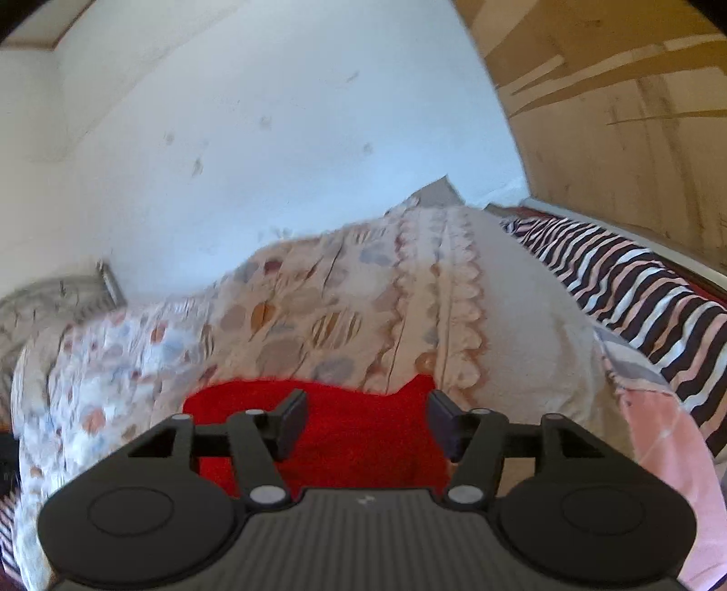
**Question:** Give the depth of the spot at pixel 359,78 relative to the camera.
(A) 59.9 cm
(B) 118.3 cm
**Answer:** (B)

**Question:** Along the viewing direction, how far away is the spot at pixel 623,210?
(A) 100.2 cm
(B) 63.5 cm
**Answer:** (B)

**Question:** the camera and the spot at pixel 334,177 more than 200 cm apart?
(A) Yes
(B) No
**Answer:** (B)

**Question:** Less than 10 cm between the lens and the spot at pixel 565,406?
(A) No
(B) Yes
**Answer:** (A)

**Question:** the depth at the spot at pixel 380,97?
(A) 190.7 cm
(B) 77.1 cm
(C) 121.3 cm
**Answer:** (C)

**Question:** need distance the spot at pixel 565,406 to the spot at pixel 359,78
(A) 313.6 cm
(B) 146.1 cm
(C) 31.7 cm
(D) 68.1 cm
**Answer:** (B)

